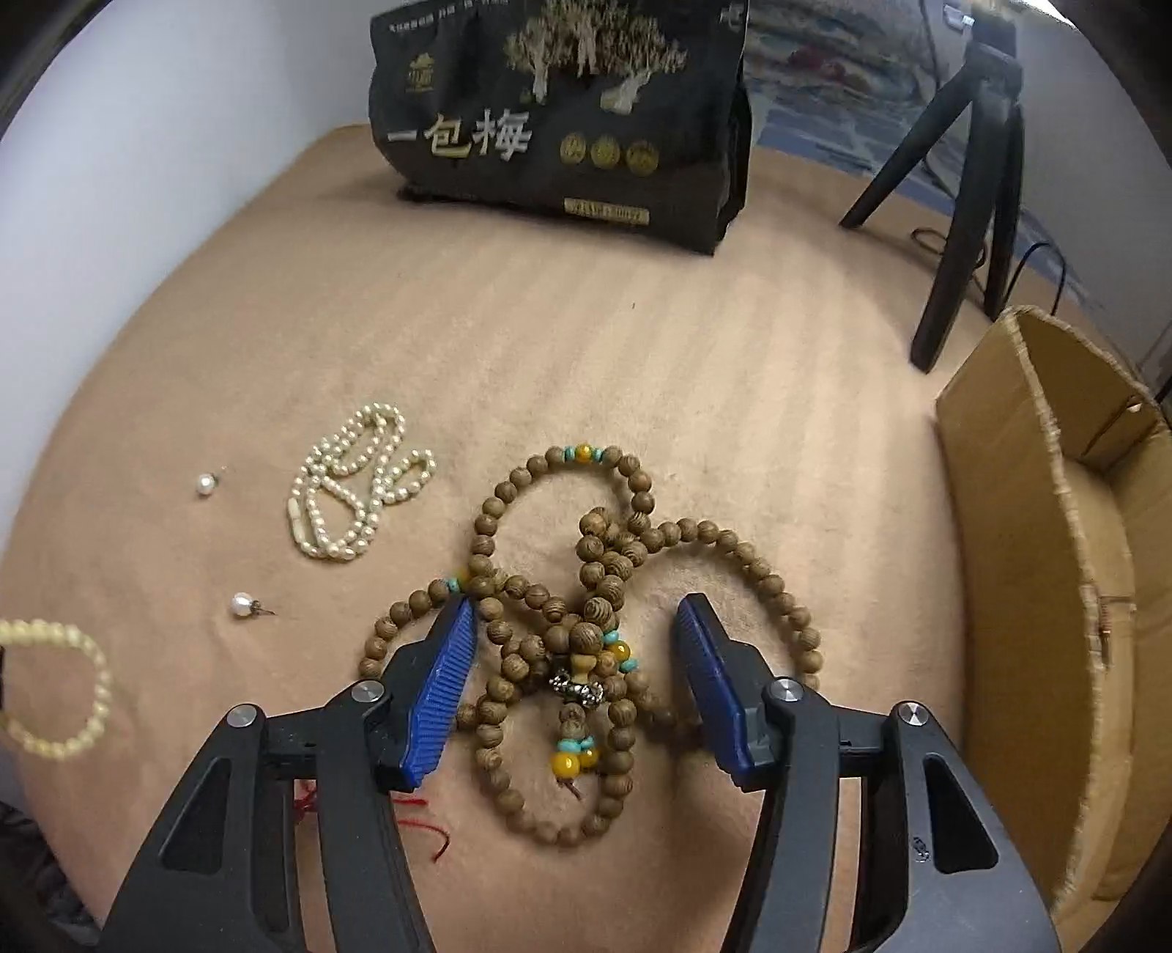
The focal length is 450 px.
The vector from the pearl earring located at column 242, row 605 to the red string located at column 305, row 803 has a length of 2.8 inches.
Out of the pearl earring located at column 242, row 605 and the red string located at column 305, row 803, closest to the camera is the red string.
